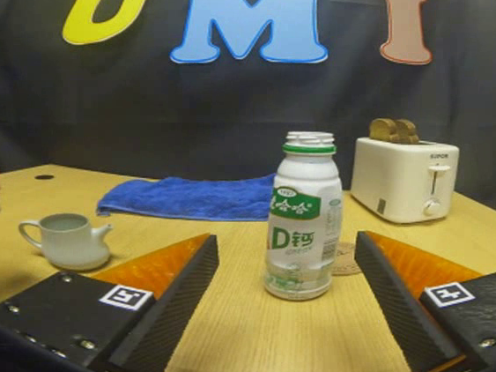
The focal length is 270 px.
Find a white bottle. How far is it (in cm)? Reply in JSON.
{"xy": [302, 219], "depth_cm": 19.9}
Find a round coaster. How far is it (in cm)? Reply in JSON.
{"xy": [345, 258], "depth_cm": 29.8}
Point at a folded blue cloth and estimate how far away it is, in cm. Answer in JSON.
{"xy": [184, 198], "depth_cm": 45.1}
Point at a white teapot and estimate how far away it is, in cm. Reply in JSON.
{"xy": [69, 240], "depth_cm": 19.6}
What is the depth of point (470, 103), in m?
0.570
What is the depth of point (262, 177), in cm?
63.1
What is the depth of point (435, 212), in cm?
38.5
